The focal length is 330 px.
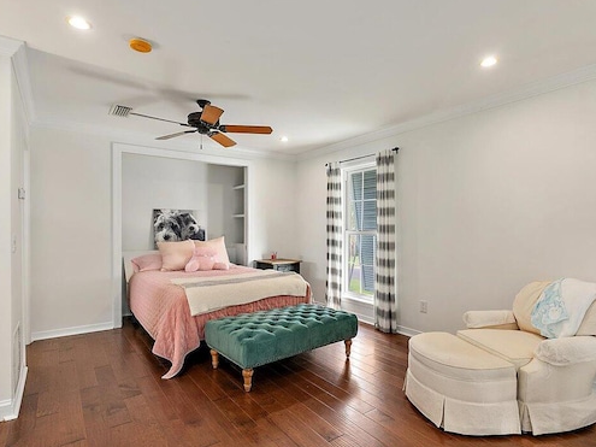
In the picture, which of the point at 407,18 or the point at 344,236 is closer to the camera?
the point at 407,18

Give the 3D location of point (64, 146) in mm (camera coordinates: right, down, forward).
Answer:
(-2755, -902, 4051)

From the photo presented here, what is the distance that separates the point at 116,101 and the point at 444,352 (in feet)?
12.2

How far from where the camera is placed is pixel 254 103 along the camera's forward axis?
11.3ft

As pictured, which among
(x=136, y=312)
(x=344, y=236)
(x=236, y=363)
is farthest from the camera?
(x=344, y=236)

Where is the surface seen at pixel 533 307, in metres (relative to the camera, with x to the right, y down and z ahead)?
(1.83, 0.65, 2.50)

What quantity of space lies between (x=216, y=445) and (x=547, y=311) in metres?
2.44

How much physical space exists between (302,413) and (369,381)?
0.74 metres

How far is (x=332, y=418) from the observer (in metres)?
2.20

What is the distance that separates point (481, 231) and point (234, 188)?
400 cm

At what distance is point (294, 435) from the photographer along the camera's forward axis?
6.64 feet

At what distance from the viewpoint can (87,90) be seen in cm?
318

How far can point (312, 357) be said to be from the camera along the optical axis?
10.8 feet

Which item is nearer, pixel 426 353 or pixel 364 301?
pixel 426 353

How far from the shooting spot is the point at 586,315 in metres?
2.14

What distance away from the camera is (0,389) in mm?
2235

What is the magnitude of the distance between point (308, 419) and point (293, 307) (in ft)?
4.39

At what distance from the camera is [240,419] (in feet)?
7.23

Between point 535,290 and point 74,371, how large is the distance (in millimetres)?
4007

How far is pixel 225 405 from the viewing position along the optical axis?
2397 millimetres

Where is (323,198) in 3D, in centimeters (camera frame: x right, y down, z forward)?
(41, -39, 533)

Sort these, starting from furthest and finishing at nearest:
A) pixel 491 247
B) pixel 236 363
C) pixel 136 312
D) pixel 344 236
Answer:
1. pixel 344 236
2. pixel 136 312
3. pixel 491 247
4. pixel 236 363

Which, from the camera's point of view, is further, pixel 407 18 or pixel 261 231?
pixel 261 231
